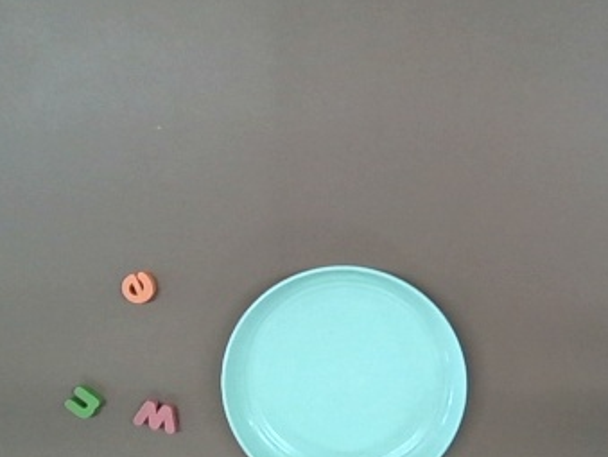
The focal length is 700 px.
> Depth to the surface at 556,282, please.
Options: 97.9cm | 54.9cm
54.9cm
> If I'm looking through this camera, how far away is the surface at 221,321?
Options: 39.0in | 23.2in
23.2in
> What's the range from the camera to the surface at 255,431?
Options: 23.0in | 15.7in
23.0in
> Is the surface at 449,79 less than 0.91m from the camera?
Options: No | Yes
Yes
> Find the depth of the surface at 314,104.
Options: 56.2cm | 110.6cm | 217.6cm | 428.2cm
56.2cm
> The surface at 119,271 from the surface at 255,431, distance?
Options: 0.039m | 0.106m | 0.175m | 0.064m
0.175m
